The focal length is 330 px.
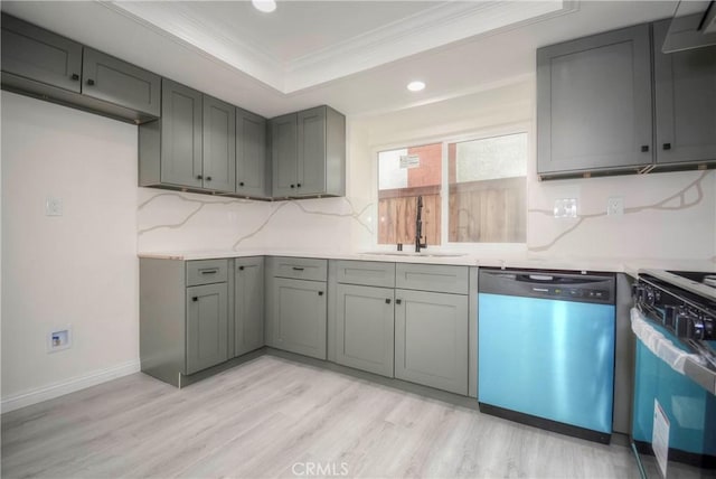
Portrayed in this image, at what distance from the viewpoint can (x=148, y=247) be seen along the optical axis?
102 inches

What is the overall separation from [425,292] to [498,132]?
5.02 ft

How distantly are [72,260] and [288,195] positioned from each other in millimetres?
1640

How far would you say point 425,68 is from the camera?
7.34 ft

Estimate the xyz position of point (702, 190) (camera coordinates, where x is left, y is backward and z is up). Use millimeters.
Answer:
(-1873, -1820, 265)

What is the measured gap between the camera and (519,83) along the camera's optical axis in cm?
234

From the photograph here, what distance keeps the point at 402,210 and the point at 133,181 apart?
88.1 inches

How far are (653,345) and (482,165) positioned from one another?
2037 millimetres

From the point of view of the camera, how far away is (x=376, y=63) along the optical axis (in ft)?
7.29

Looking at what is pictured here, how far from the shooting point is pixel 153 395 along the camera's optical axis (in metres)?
2.17

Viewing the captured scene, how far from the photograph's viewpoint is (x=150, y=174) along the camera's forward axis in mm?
2445

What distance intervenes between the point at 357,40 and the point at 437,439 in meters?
2.45

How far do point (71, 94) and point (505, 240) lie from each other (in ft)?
10.3

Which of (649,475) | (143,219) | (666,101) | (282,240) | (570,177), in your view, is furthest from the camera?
(282,240)

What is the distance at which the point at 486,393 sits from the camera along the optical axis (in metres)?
1.94

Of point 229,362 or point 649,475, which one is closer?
point 649,475

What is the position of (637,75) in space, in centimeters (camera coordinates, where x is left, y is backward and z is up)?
(-148, -178, 87)

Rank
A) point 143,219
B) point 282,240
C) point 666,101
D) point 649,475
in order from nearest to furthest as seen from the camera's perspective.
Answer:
point 649,475, point 666,101, point 143,219, point 282,240

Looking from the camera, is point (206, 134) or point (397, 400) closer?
point (397, 400)

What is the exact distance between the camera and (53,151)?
6.89 ft

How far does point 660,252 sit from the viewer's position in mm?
1899

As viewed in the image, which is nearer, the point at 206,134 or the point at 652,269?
the point at 652,269

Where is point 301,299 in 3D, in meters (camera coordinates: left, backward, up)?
(0.46, -2.70, -0.48)
